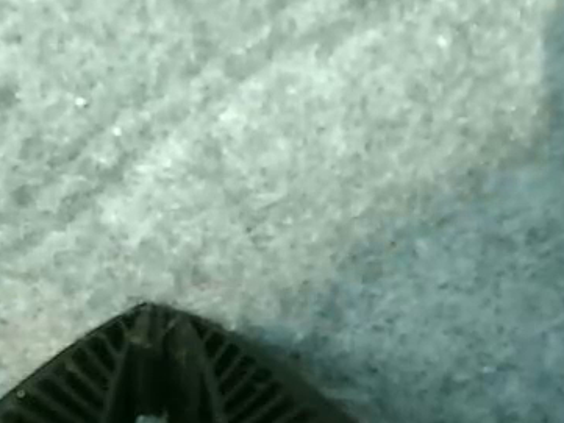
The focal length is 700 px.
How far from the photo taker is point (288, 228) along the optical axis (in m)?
0.14

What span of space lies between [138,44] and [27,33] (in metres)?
0.02

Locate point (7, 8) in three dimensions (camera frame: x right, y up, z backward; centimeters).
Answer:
(-5.3, 3.9, -13.3)

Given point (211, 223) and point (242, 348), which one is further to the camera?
point (211, 223)

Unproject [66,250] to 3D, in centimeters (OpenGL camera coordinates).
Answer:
(-4.5, -0.8, -14.4)

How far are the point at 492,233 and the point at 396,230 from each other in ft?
0.06

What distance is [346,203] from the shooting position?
133 millimetres

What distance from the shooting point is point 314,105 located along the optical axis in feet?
0.42

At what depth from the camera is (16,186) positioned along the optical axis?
0.14 metres

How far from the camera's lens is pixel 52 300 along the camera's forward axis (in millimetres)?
147

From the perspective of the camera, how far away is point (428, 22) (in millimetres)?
125

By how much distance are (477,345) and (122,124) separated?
81 millimetres

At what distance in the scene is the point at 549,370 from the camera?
5.49 inches

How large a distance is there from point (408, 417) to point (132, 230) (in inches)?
2.61

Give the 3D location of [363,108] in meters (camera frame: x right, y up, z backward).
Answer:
(0.015, 0.019, -0.129)

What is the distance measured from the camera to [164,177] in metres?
0.14

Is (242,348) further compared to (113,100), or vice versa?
(113,100)

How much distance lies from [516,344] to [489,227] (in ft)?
0.08

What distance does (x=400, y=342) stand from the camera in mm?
139

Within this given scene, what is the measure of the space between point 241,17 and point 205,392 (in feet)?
0.22
